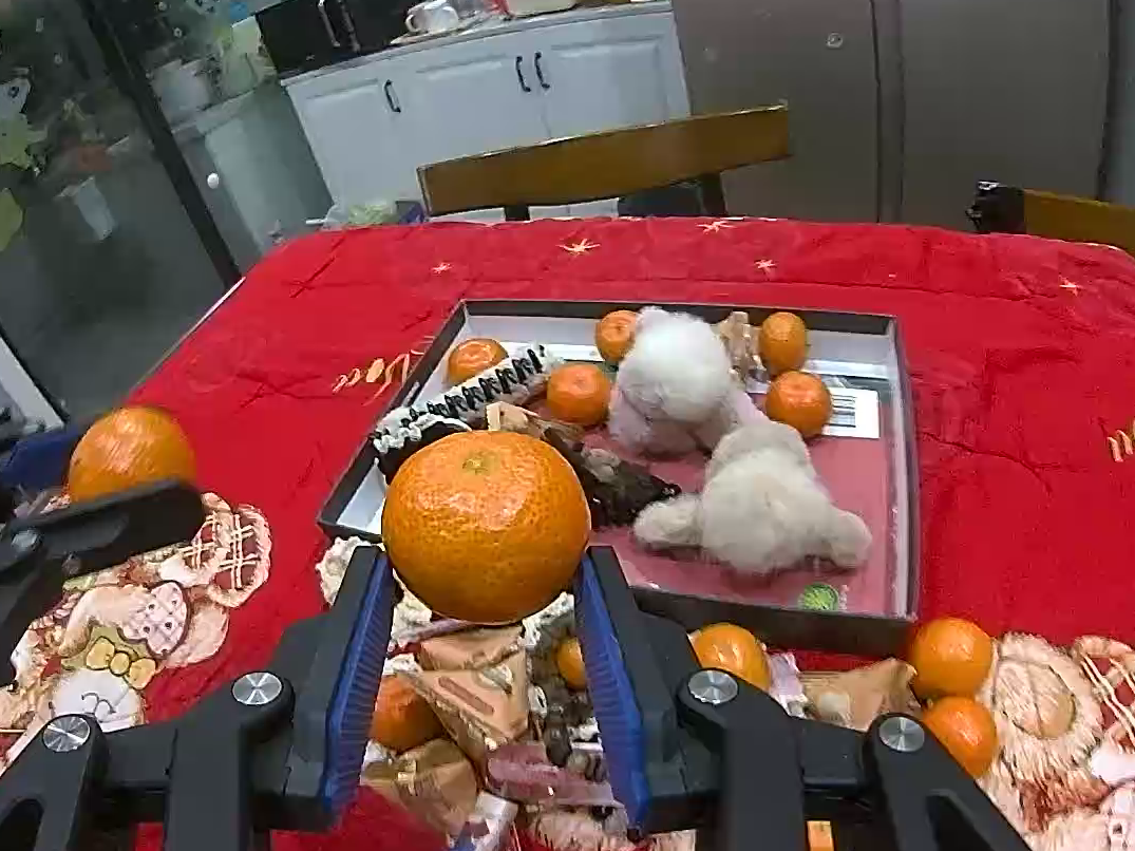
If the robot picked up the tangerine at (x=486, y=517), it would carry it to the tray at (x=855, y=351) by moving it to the right in the frame.
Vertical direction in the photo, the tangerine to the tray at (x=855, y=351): up.
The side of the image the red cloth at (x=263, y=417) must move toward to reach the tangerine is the right.
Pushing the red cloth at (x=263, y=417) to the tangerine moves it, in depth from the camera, closer
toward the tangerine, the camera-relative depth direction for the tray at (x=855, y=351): closer
